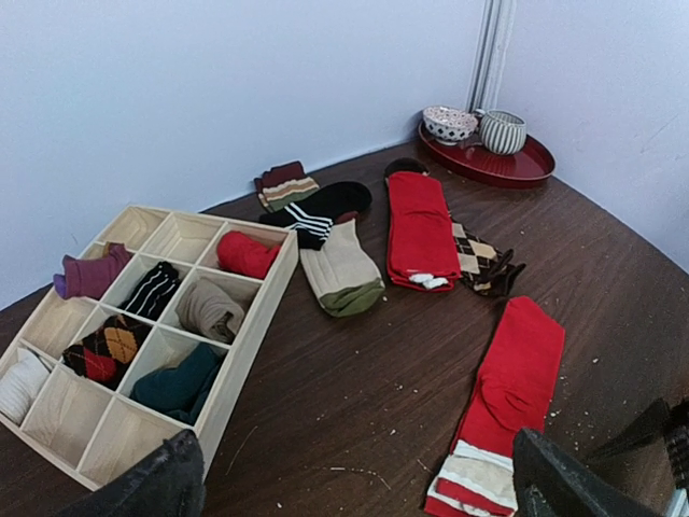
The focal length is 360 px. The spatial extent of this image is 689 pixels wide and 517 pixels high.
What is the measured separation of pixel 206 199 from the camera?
0.537 metres

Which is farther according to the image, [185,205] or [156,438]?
[185,205]

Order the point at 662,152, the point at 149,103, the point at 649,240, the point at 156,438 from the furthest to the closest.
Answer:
the point at 649,240
the point at 662,152
the point at 149,103
the point at 156,438

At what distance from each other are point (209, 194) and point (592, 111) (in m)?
0.758

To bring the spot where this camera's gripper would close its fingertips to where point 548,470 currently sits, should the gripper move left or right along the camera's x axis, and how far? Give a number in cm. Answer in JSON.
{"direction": "right", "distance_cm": 4.7}

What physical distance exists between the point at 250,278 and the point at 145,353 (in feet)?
0.431

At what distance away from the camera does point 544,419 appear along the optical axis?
31.3cm

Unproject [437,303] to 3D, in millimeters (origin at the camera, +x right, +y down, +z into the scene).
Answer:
(98, 40, 417)

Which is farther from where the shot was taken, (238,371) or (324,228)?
(324,228)

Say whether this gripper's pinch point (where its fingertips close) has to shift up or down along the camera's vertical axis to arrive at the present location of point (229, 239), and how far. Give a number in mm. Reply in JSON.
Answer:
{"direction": "up", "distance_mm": 86}

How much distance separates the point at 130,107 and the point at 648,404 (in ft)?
2.449

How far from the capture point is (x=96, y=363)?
0.891 ft

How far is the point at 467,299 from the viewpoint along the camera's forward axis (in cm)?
42.3

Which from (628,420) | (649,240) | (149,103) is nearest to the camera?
(628,420)

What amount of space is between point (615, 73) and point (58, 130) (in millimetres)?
926

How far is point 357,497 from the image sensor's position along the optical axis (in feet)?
0.865

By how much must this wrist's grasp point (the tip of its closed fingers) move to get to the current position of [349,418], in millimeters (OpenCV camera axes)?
(-6, 86, 222)

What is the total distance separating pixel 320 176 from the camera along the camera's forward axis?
60.2 centimetres

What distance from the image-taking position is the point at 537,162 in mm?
702

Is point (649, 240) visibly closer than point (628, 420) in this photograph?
No

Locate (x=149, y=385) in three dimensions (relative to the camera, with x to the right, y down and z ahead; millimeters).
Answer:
(-184, 104, 278)

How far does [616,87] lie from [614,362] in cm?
53.9

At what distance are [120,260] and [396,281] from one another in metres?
0.333

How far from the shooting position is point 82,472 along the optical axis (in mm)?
210

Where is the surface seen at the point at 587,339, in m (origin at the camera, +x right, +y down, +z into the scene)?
(0.291, 0.088, 0.383)

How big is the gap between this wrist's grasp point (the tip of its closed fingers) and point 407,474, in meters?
0.229

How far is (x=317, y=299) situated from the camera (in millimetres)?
412
